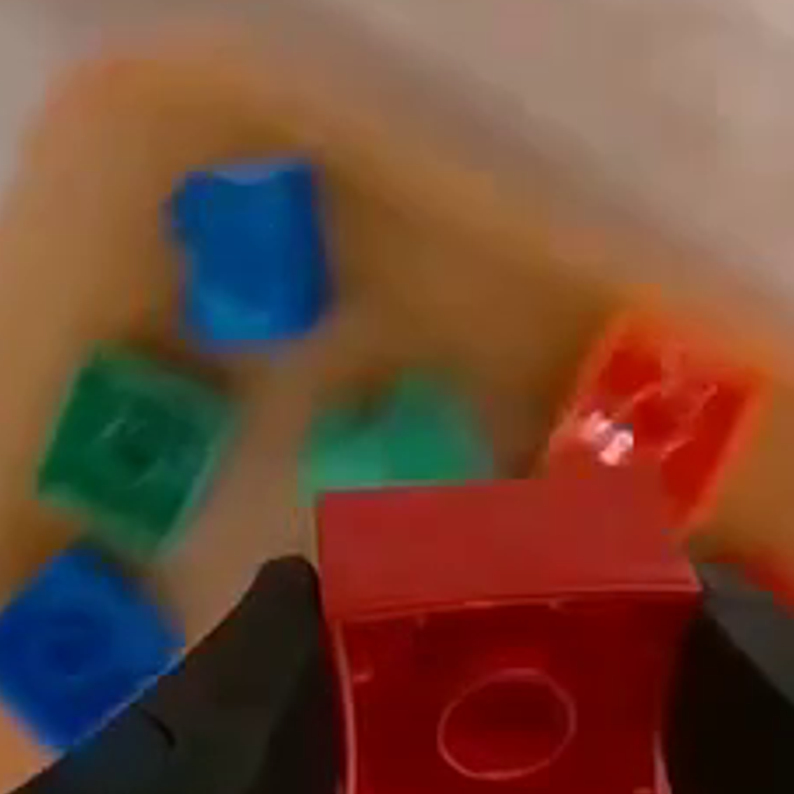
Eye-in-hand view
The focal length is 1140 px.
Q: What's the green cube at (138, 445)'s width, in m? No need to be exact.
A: 0.03 metres
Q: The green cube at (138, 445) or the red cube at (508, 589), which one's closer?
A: the red cube
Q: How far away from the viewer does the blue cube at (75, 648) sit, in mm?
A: 237 millimetres
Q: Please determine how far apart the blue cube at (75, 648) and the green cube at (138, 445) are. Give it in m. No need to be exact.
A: 0.05 metres
